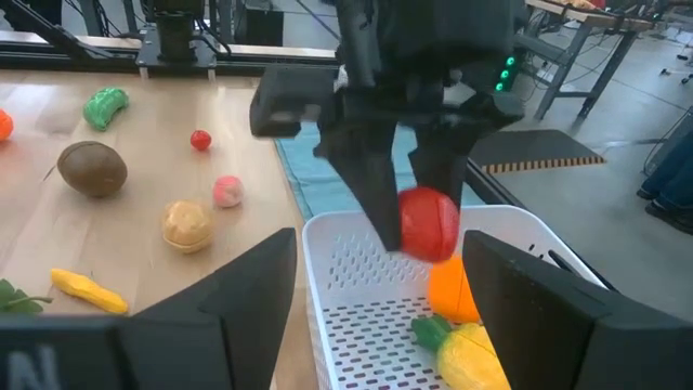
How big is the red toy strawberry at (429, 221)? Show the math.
Real size ~ 4.2 cm
Edge pixels: (429, 189), (429, 261)
Size in the image = 261 - 189 = 72 px
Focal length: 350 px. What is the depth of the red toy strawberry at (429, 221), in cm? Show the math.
Distance from the camera = focal length * real size / size in the image = 350 * 4.2 / 72 = 20.4 cm
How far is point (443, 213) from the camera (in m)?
0.199
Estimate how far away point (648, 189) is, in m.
2.290
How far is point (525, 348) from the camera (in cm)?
7.4
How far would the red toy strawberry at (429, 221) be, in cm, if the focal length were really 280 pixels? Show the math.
Distance from the camera = focal length * real size / size in the image = 280 * 4.2 / 72 = 16.3 cm
